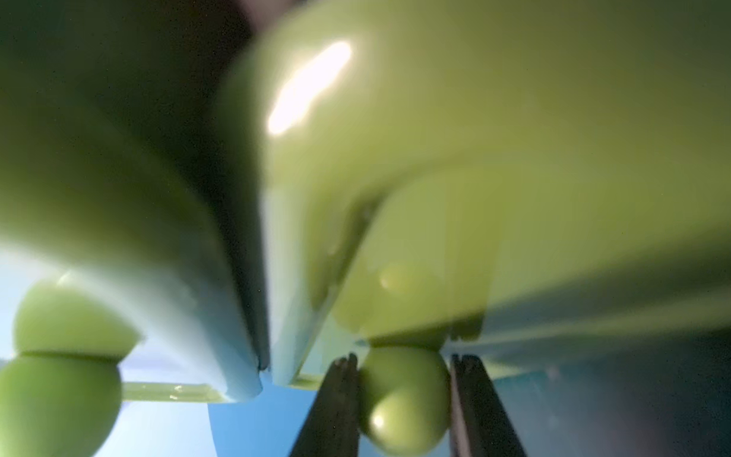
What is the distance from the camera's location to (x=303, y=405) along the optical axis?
81.5 cm

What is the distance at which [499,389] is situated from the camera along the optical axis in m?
0.125

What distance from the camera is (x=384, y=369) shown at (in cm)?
9.5

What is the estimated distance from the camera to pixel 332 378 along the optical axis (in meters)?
0.097
